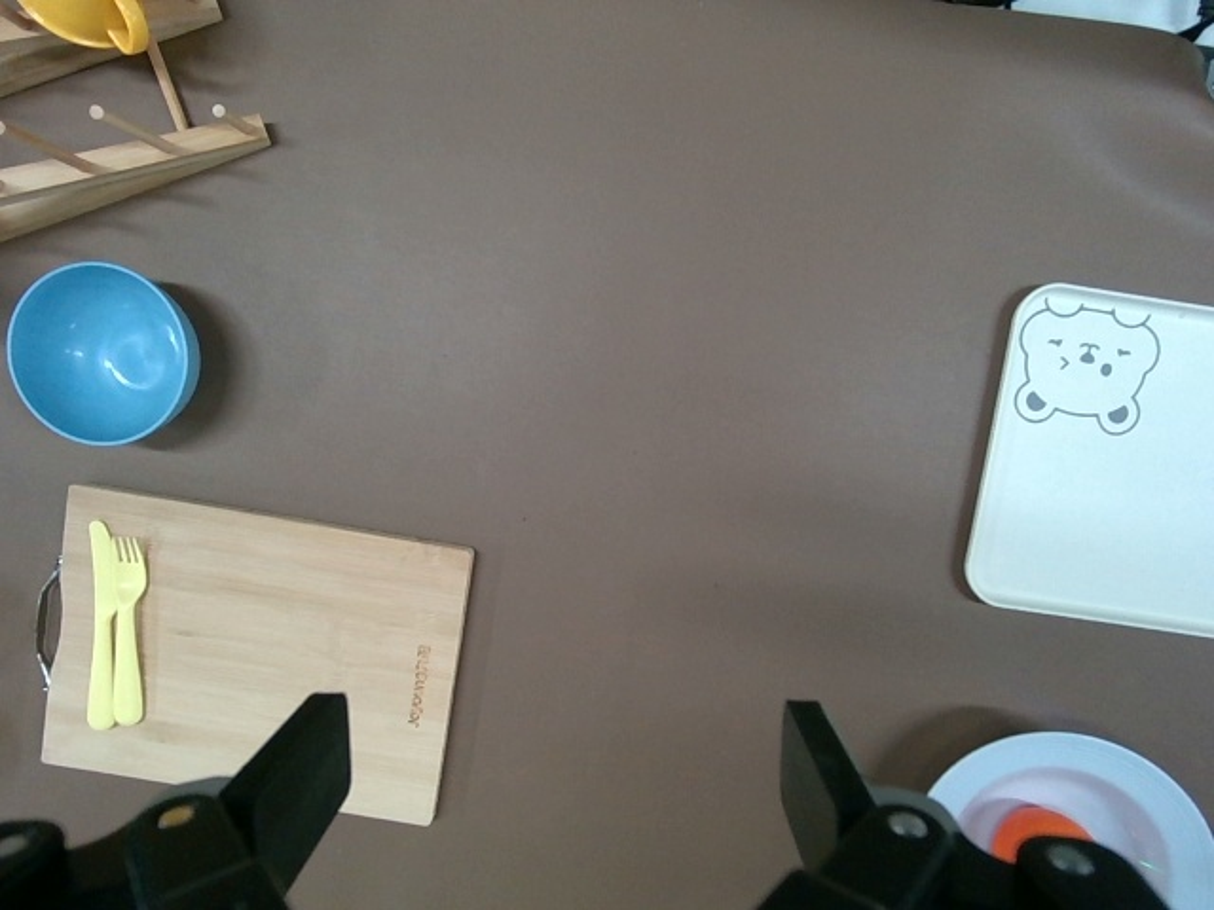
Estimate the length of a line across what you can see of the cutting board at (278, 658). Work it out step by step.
Actual size ≈ 32.6 cm
Opposite edges: (62, 623), (453, 688)
Size in the image = √((453 − 62)² + (688 − 623)²) = 396 px
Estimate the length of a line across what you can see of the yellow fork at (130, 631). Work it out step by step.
Actual size ≈ 15.6 cm
Opposite edges: (130, 537), (130, 725)
Size in the image = 725 − 537 = 188 px
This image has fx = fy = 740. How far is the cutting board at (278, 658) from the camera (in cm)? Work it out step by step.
Distance = focal length × actual size / size in the image = 740 × 32.6 / 396 = 60.9 cm
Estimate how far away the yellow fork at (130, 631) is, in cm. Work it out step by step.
Distance = focal length × actual size / size in the image = 740 × 15.6 / 188 = 61.4 cm
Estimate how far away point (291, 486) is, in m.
0.602
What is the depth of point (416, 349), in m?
0.594
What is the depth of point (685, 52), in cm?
57.8
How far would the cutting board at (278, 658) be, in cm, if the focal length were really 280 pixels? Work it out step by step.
Distance = focal length × actual size / size in the image = 280 × 32.6 / 396 = 23.1 cm
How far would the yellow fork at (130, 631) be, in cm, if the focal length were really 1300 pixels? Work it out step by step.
Distance = focal length × actual size / size in the image = 1300 × 15.6 / 188 = 107.9 cm
